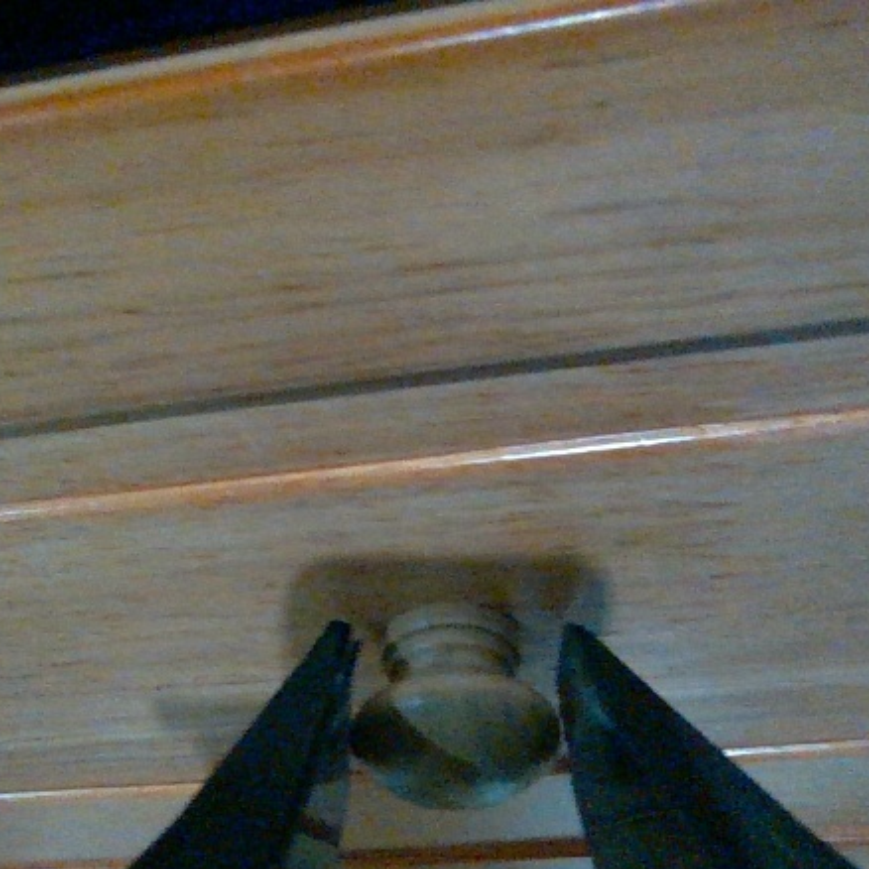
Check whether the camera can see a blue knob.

No

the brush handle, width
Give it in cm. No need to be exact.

I can't see the brush handle here.

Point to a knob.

(453, 723)

